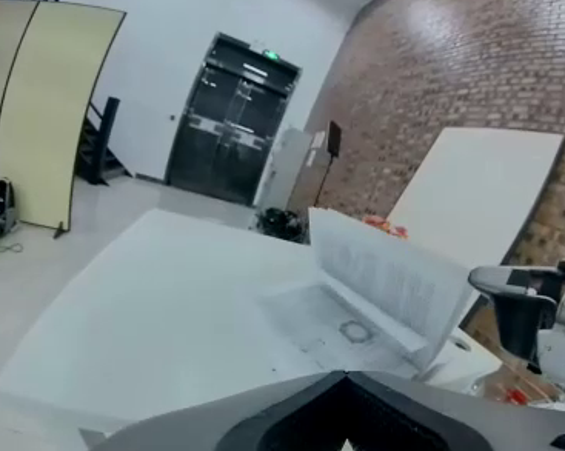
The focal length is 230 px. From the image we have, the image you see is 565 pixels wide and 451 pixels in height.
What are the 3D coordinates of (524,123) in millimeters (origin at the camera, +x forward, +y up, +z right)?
(899, 697, 1393)

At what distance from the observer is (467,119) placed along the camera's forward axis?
132.4 centimetres

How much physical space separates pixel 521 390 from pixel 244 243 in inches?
54.05

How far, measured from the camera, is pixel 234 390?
20.3 cm

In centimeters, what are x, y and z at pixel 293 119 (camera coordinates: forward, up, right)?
(516.8, 239.6, 17.3)

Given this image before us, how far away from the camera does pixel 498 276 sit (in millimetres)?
177

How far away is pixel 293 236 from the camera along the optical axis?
368.6 cm

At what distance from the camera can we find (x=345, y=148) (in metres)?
3.02

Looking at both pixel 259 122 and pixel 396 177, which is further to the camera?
pixel 259 122

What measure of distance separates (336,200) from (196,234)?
2483 millimetres

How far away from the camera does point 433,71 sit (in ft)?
5.85

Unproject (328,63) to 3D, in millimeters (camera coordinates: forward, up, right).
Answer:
(4890, 3774, 879)

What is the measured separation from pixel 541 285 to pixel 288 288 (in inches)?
15.98

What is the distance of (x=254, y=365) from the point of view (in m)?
0.24

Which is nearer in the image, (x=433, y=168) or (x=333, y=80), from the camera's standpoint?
(x=433, y=168)

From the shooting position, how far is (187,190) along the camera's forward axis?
5.14 m

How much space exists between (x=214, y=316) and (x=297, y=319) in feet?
0.43

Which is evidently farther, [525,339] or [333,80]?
[333,80]

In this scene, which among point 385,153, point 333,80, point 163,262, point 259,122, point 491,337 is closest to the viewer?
point 163,262

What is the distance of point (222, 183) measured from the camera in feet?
17.36

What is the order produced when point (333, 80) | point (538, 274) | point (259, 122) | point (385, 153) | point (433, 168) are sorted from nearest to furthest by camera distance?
1. point (538, 274)
2. point (433, 168)
3. point (385, 153)
4. point (333, 80)
5. point (259, 122)

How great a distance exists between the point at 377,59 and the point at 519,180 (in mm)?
3047

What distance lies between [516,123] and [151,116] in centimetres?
556.2
